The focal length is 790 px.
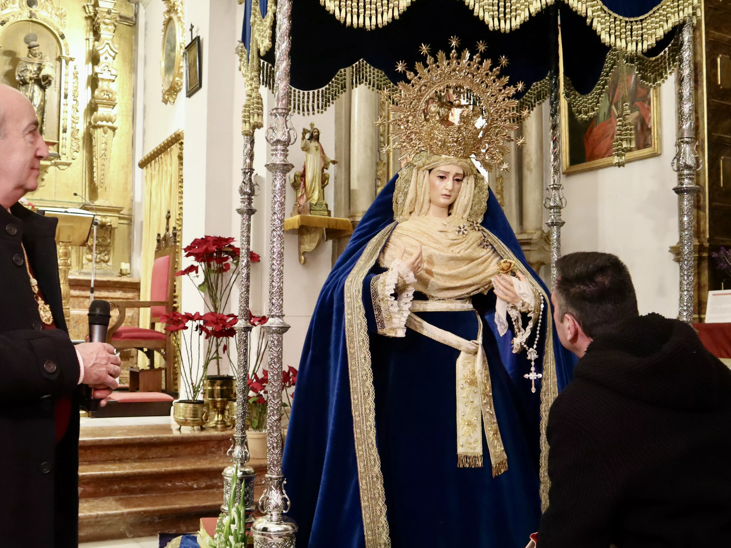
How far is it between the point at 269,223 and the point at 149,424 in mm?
2088

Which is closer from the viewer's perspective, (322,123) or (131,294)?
(322,123)

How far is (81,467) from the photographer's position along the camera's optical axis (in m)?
4.91

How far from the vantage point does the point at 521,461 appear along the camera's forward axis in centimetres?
298

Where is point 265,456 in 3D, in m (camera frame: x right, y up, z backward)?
(-0.63, -1.16, -4.92)

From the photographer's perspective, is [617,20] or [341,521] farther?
[617,20]

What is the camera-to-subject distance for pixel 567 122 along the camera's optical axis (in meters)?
7.07

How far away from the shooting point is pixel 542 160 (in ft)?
22.4

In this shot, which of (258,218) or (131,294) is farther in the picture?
(131,294)

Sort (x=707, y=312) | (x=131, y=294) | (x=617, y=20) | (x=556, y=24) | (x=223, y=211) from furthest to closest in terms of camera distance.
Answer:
1. (x=131, y=294)
2. (x=223, y=211)
3. (x=707, y=312)
4. (x=556, y=24)
5. (x=617, y=20)

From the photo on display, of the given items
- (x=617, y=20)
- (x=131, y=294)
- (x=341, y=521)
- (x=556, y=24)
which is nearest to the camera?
(x=341, y=521)

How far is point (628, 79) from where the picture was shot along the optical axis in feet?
20.5

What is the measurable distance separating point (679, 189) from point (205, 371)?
3.68 metres

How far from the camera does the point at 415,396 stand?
296 cm

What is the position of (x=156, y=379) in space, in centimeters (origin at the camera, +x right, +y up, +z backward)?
(-221, -111, -816)

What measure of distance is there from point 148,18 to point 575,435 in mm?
10386

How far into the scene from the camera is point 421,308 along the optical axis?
3.03 m

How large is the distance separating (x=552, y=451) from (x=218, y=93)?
5.79m

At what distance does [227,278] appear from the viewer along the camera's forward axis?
6548 millimetres

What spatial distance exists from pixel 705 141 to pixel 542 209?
4.45 feet

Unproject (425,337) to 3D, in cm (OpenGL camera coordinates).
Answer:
(23, -25, -302)

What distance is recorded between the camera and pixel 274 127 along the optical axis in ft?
9.05

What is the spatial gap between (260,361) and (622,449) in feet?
15.1
